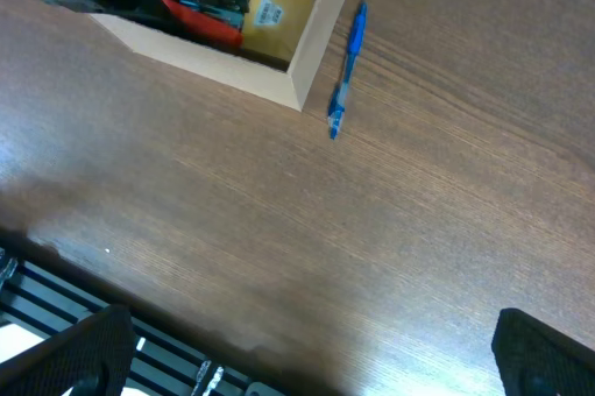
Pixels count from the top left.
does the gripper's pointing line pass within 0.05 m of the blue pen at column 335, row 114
Yep.
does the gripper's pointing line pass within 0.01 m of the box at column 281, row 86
Nope.
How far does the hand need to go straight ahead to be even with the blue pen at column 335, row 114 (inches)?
12.0 in.
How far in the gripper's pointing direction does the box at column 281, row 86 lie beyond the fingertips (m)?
0.267 m more.
